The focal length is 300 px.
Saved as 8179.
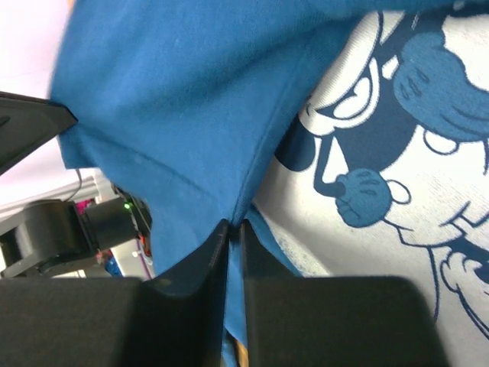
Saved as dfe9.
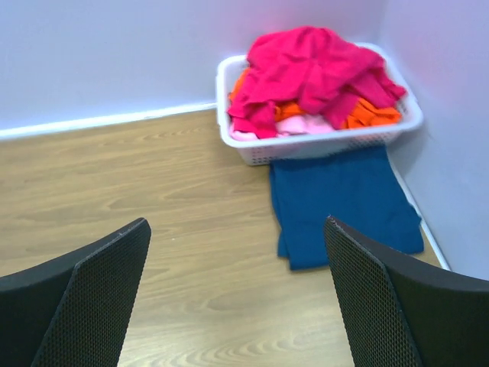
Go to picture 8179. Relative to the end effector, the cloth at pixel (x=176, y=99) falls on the left.
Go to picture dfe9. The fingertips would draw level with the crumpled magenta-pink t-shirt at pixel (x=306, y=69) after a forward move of 38.5 cm.
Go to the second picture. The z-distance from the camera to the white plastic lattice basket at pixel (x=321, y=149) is 54.9 cm.
